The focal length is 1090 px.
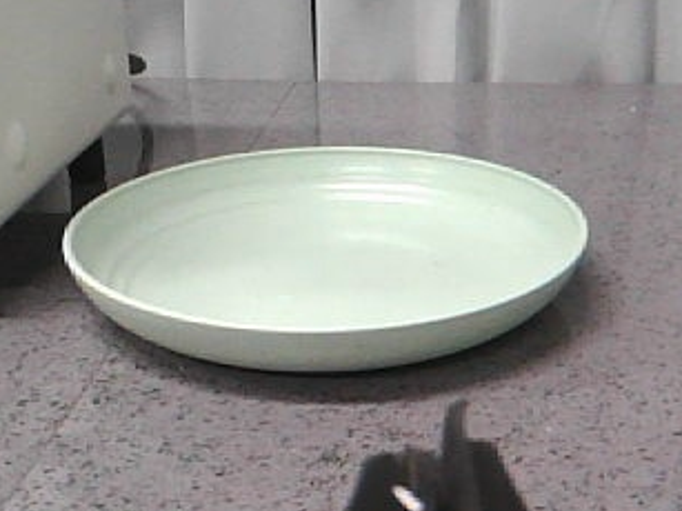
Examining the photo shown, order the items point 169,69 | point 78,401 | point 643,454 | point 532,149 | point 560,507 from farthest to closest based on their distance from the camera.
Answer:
point 169,69
point 532,149
point 78,401
point 643,454
point 560,507

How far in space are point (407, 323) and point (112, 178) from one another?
0.919 ft

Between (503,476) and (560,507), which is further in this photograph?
(560,507)

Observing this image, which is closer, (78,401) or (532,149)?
(78,401)

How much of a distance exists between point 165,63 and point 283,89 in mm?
98

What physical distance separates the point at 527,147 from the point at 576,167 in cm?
4.5

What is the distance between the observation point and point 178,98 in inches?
28.82

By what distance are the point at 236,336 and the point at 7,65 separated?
155mm

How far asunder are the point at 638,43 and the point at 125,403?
0.51 metres

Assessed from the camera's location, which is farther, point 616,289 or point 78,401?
point 616,289

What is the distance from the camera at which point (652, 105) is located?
2.275ft

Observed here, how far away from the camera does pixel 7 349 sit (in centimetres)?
38.9

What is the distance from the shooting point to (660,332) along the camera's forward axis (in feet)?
1.27

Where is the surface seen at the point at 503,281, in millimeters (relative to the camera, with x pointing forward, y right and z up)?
(416, 62, -10)

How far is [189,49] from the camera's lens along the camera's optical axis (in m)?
0.77

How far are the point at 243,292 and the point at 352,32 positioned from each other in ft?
1.24

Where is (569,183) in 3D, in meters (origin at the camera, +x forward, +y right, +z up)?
(0.551, 0.117, 0.037)

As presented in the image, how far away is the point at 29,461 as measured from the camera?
323 millimetres

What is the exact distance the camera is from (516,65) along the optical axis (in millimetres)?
753

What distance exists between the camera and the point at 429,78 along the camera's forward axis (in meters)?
0.76

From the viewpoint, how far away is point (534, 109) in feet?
2.25

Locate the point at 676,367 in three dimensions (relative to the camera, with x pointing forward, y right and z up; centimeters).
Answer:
(36.2, 11.2, -3.8)

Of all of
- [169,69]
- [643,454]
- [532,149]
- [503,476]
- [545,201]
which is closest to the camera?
[503,476]
